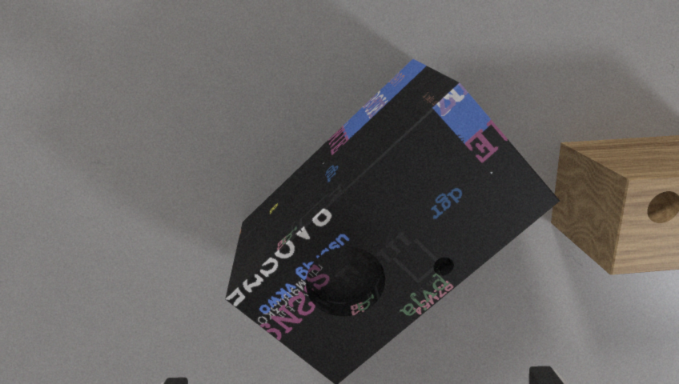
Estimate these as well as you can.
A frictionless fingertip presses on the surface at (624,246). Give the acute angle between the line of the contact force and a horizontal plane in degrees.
approximately 90 degrees
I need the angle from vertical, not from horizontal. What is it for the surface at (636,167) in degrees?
approximately 0 degrees
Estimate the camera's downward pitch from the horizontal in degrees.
approximately 68 degrees
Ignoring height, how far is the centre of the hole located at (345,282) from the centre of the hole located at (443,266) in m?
approximately 0.031 m
